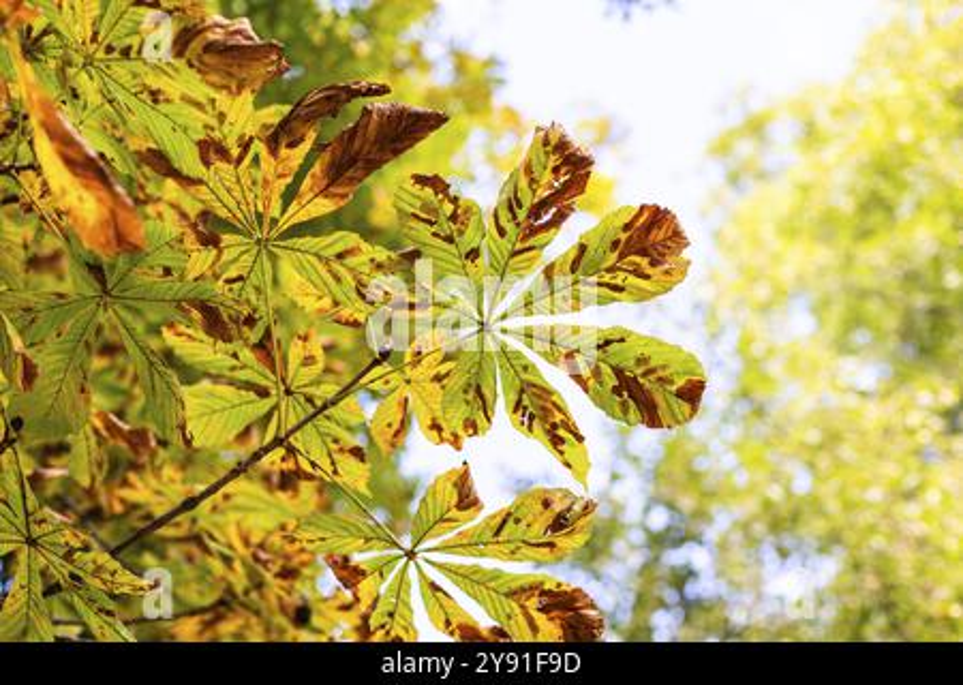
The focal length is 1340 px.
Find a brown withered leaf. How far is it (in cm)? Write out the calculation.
Location: (80, 176)
Opposite edges: (13, 56), (125, 251)
Span in pixels = sqrt((125 - 13)**2 + (251 - 56)**2) = 225 px
True span ~ 12.5 cm
Distance from the camera = focal length * true span / span in pixels = 1340 * 12.5 / 225 = 74.4 cm
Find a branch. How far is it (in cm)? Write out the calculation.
Location: (249, 461)
Opposite edges: (112, 555), (386, 358)
Span in pixels = sqrt((386 - 112)**2 + (555 - 358)**2) = 337 px
True span ~ 25.8 cm
Distance from the camera = focal length * true span / span in pixels = 1340 * 25.8 / 337 = 102.6 cm
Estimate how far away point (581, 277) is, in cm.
104.7
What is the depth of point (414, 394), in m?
1.186
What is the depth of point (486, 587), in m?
1.115
